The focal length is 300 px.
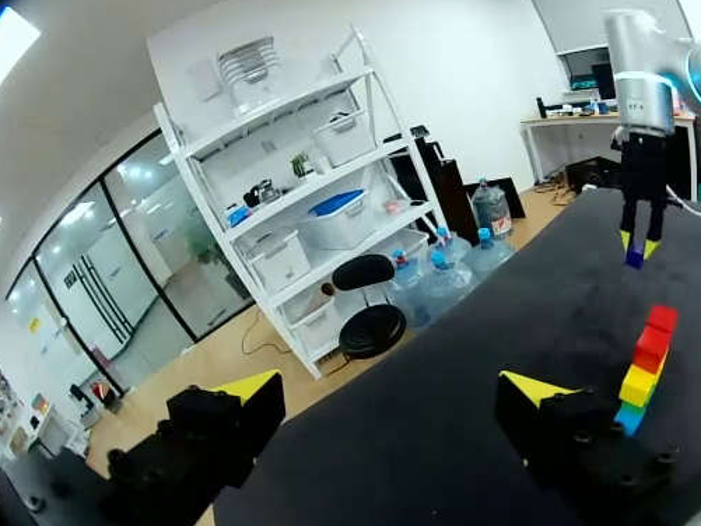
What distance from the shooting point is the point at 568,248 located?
487mm

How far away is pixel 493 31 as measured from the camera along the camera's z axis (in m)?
1.873

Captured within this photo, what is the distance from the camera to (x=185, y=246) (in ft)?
9.424

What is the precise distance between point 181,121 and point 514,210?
254.7cm

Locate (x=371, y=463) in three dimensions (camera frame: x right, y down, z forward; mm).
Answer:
(19, 263, 321)

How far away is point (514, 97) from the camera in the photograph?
7.084 feet

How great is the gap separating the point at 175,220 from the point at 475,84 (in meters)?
3.202

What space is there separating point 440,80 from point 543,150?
1443 millimetres

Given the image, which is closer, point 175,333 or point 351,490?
point 351,490

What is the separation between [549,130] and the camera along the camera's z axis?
2.416 meters

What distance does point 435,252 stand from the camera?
1.327 meters

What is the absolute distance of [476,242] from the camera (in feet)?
6.769

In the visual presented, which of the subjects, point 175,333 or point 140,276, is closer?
point 140,276

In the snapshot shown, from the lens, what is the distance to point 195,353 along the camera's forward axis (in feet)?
9.464

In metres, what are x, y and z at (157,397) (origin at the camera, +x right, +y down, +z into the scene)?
(-2.068, 1.363, 2.352)

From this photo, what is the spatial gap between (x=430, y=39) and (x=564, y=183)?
1.882 metres

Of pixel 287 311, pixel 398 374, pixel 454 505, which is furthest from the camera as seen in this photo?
pixel 287 311

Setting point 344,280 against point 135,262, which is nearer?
point 344,280

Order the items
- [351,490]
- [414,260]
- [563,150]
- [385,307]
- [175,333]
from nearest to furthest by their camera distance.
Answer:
1. [351,490]
2. [385,307]
3. [414,260]
4. [563,150]
5. [175,333]

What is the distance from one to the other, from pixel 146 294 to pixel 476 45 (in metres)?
4.239

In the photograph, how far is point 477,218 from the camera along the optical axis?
2.105m

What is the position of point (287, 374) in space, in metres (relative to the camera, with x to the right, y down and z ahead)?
(-0.444, 0.750, 1.882)

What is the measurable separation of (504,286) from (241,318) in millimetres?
3089
